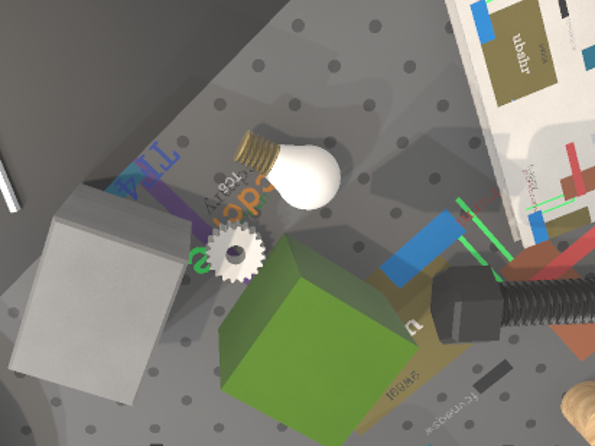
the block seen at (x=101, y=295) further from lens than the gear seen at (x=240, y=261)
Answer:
No.
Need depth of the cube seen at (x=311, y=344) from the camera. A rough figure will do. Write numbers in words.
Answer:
Two hundred thirty-eight millimetres.
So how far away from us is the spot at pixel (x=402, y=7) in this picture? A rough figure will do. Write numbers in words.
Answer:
Two hundred sixty-two millimetres.
